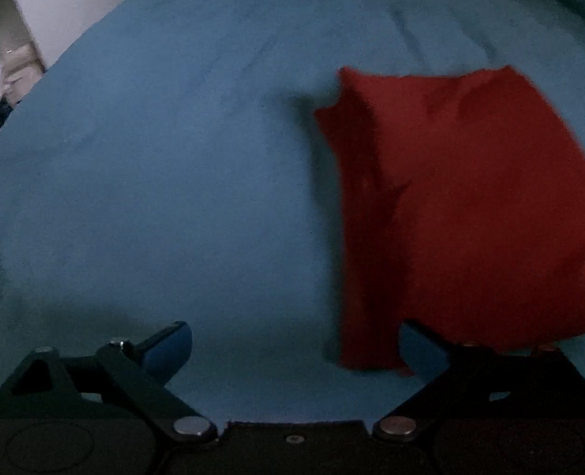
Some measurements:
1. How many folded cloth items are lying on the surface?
One item
2. Relative to the spot at pixel (x=575, y=331), how far back does the spot at pixel (x=494, y=150) sit? Reply in plain English.
Subtracting the depth of the spot at pixel (x=575, y=331) from that of the spot at pixel (x=494, y=150) gives 8.4 cm.
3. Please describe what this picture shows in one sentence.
A folded red cloth lies on a wide blue fabric-like surface, with the dark jaws of a gripper visible along the bottom edge.
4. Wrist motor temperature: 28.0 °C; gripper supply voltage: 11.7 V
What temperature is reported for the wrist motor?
The wrist motor temperature is reported as 28.0 °C.
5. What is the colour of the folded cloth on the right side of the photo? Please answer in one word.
Red
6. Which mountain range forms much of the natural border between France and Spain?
The Pyrenees
